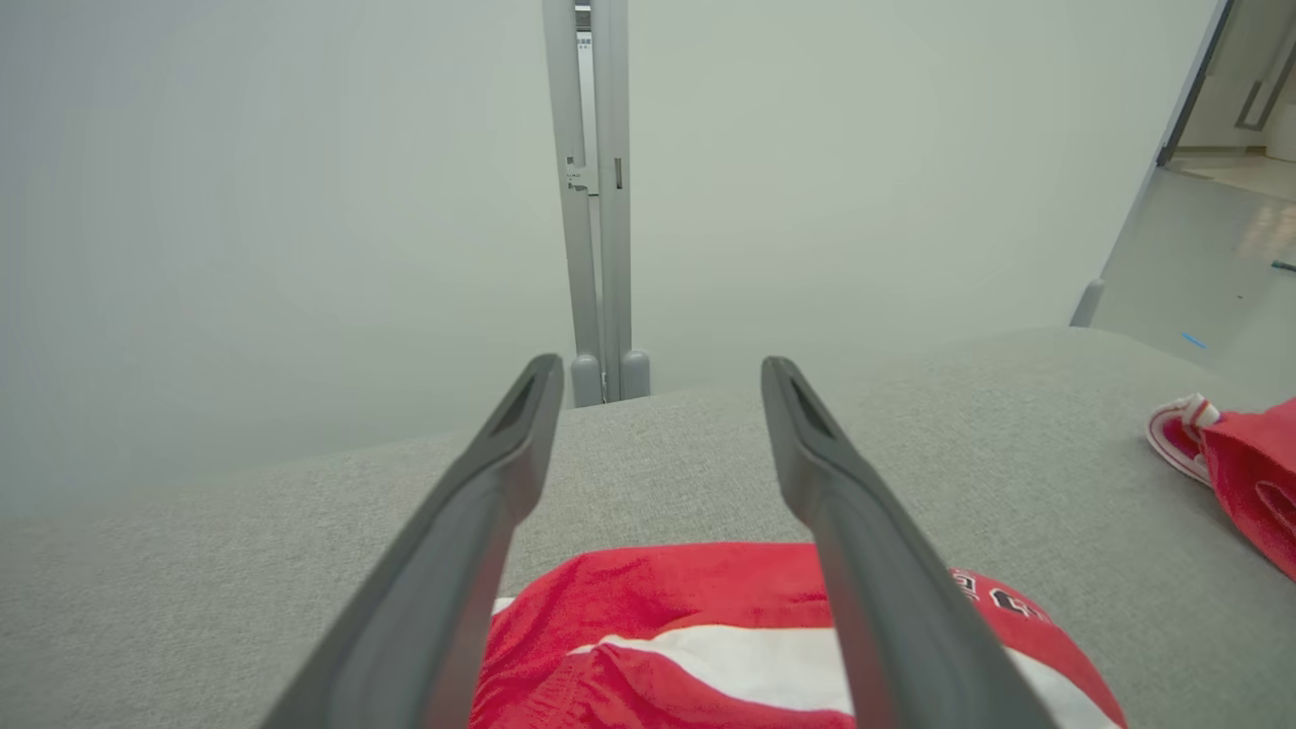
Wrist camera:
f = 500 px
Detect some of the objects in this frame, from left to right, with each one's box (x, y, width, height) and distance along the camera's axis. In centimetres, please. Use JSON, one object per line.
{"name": "white partition panel", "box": [0, 0, 573, 515], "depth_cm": 50.3}
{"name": "red and white cloth", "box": [470, 544, 656, 185], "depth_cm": 18.5}
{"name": "white partition panel", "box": [629, 0, 589, 392], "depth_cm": 66.7}

